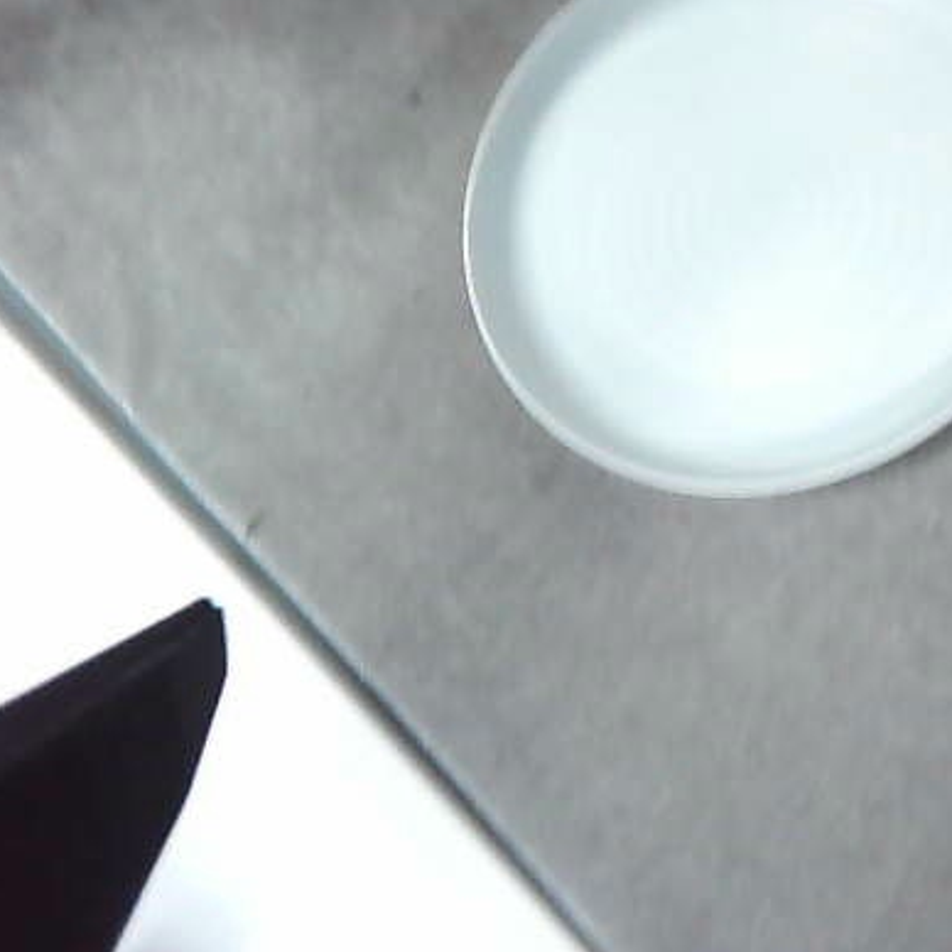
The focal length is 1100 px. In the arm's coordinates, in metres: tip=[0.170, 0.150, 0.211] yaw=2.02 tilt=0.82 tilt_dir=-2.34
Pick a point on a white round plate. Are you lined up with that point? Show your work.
White round plate: at (774, 195)
Where the gripper would land if lowered straight down: (883, 743)
Error right in the image: about -0.018 m
Error up in the image: about 0.161 m
Image right, in the arm's axes = (cos(yaw), sin(yaw)) = (cos(2.02), sin(2.02)) = (-0.434, 0.901)
Image up, in the arm's axes = (-sin(yaw), cos(yaw)) = (-0.901, -0.434)
Move = error right * image right + error up * image up = -0.018 * (-0.434, 0.901) + 0.161 * (-0.901, -0.434) = (-0.137, -0.086) m
Goal = tip + move = (0.170, 0.150) + (-0.137, -0.086) = (0.033, 0.064) m
Length of the move = sqrt((-0.137)^2 + (-0.086)^2) = 0.162 m
Lined up (within 0.02 m)? 0.162 >= 0.02, so no
